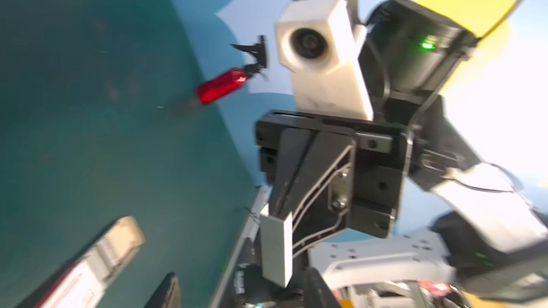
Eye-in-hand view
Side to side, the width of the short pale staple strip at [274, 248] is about 1.5 centimetres.
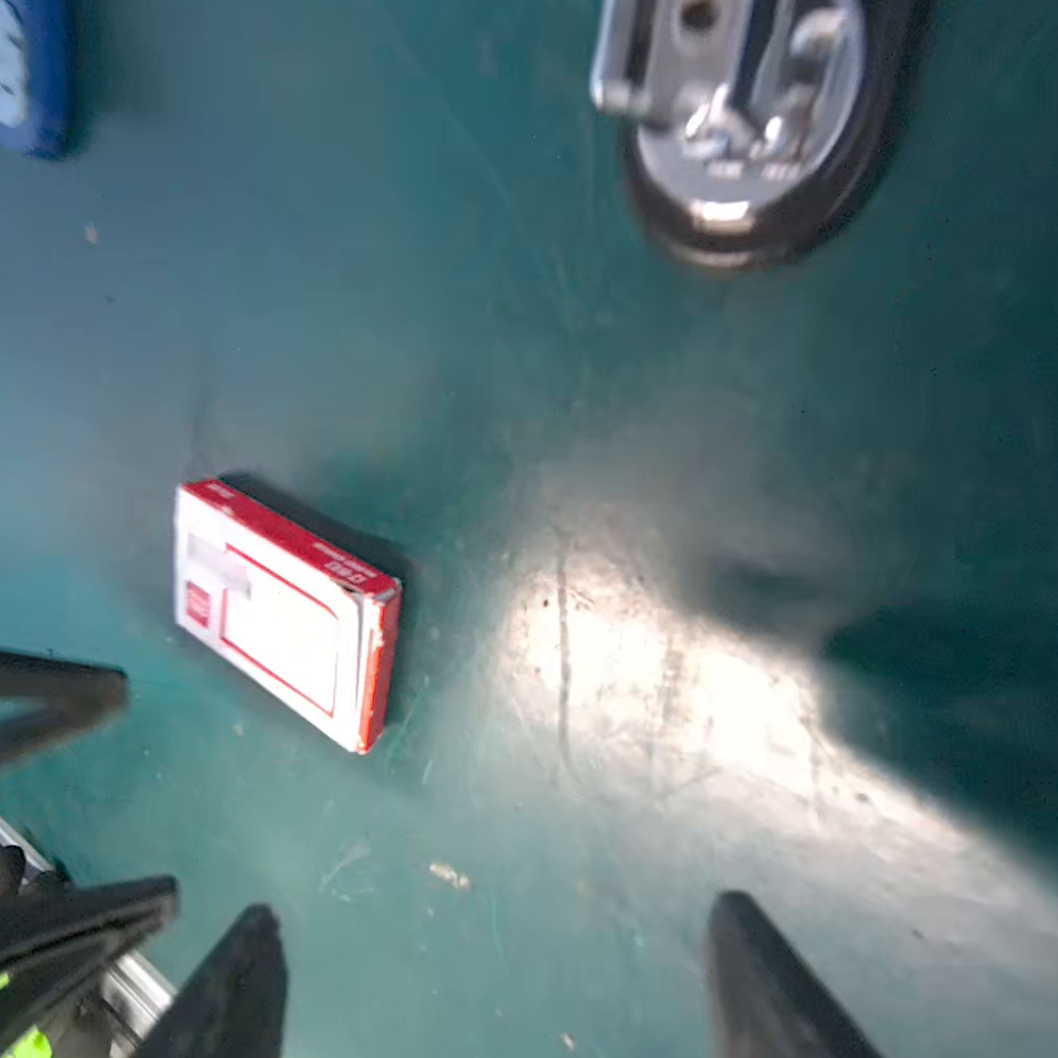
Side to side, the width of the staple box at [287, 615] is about 4.4 centimetres.
